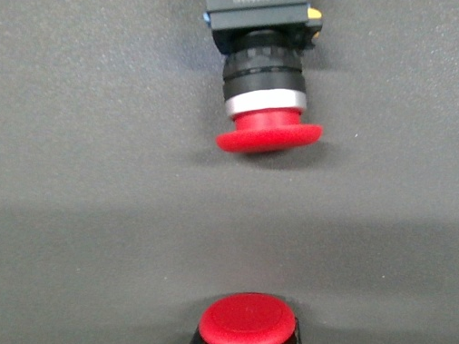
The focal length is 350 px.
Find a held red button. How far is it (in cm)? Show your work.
Position in the image: (247, 324)
Opposite edges: (198, 328), (295, 322)
Size in the image = √((295 − 198)² + (328 − 322)²) = 97 px
True size ≈ 3.9 cm
Depth = focal length × true size / size in the image = 350 × 3.9 / 97 = 14.1 cm
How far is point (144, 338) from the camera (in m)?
0.17
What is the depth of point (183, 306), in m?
0.16
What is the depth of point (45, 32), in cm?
13.7
